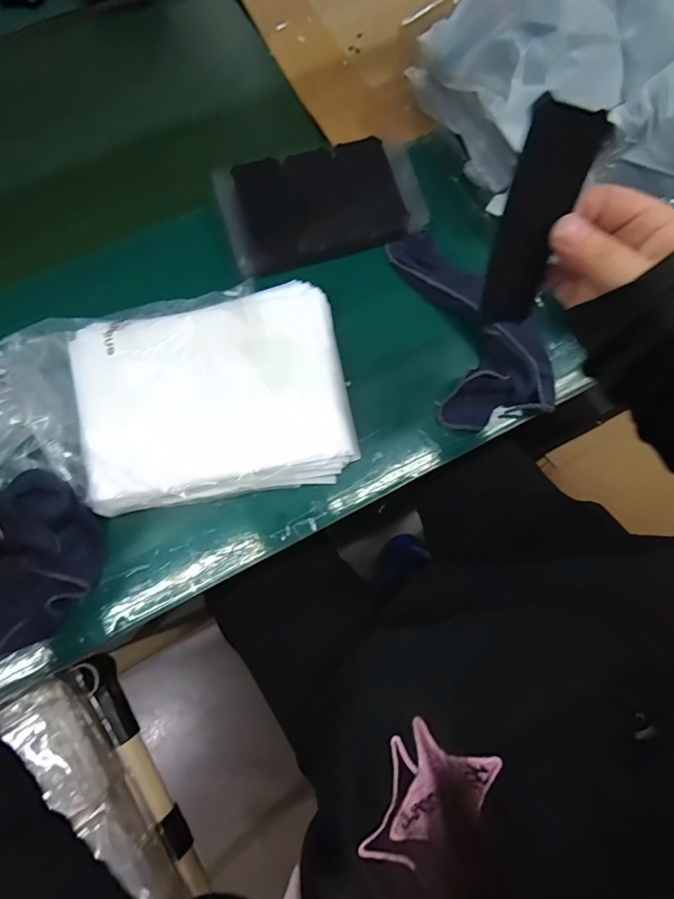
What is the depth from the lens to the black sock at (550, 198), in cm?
22.0
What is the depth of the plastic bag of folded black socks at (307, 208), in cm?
42.9
